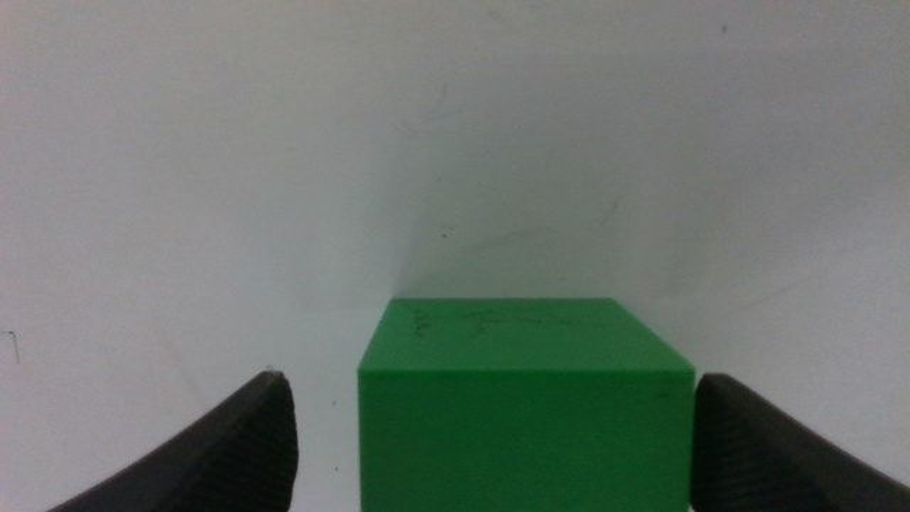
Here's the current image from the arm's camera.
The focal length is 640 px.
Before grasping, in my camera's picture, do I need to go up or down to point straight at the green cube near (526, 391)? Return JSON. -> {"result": "up"}
